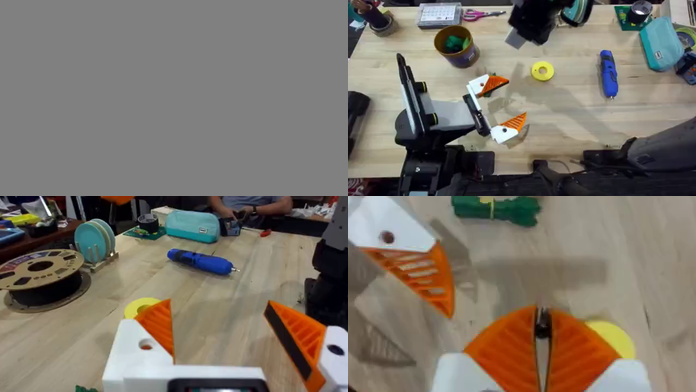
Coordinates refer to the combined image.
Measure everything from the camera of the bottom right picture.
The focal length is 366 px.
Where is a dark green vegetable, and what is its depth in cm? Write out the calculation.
Location: (495, 207)
Endpoints: (451, 205), (538, 212)
Apparent span = sqrt((538 - 451)^2 + (212 - 205)^2) = 87 px
True span ≈ 9.5 cm
Depth = focal length * true span / apparent span = 366 * 9.5 / 87 = 40.0 cm
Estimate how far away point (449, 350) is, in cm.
44.2
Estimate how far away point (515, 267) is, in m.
0.439
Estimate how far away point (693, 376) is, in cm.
47.9
